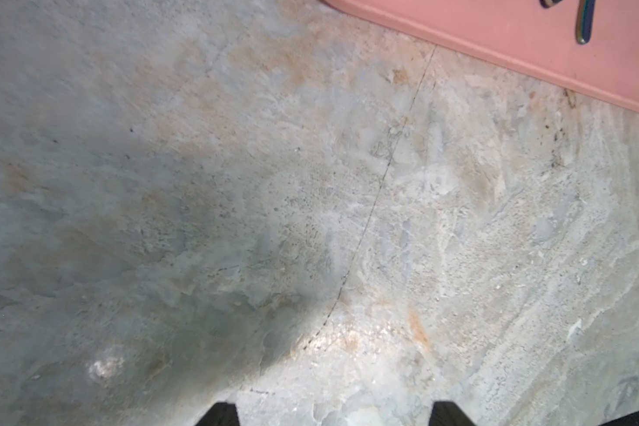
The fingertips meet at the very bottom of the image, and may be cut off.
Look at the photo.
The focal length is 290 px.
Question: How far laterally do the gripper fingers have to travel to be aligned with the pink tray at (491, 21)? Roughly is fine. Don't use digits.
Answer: Eighty-two millimetres to the right

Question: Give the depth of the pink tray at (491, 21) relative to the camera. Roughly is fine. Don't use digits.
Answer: One hundred fifty-two millimetres

